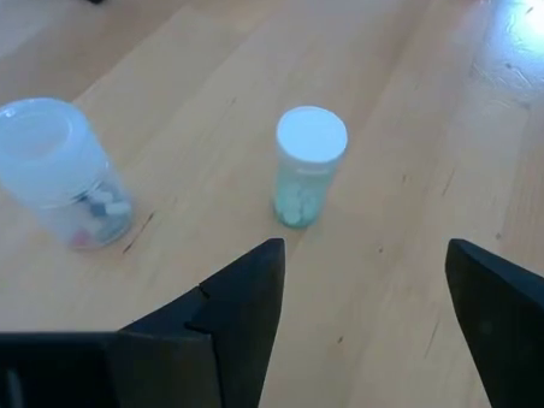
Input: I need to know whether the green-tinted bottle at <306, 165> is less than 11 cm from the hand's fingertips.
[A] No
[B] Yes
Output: [B] Yes
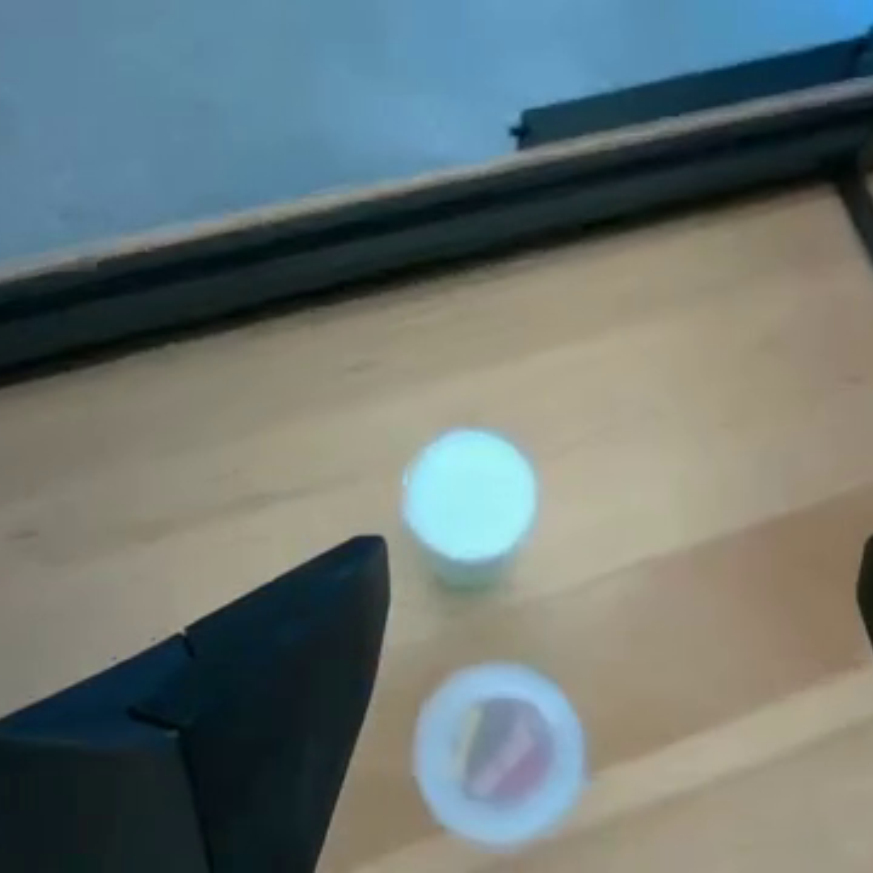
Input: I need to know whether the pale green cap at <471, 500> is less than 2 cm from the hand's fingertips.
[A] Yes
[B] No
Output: [B] No
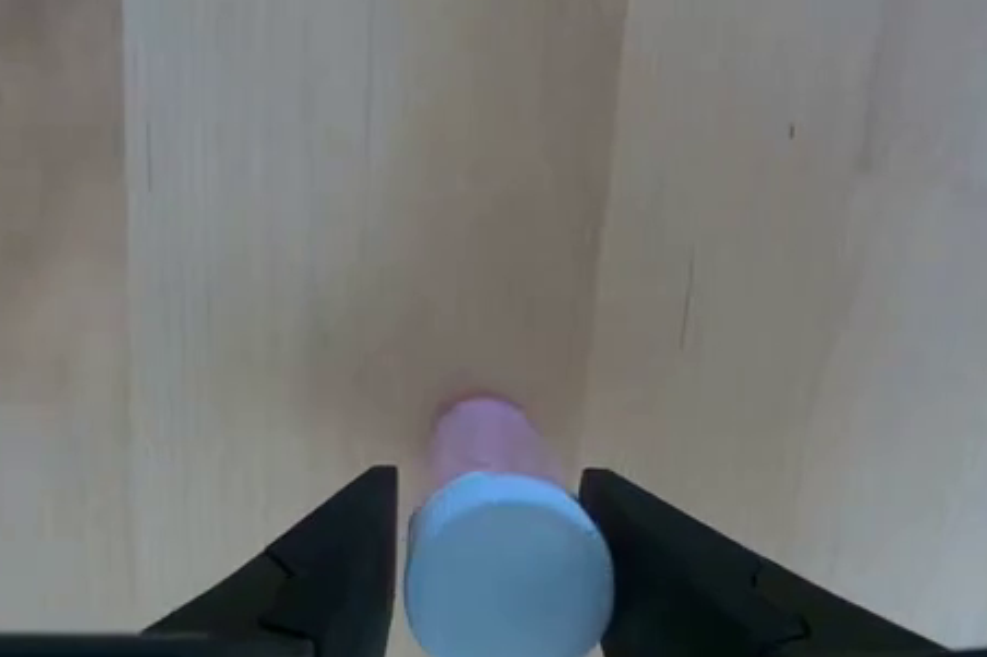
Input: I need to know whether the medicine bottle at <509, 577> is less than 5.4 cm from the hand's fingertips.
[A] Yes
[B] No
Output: [A] Yes
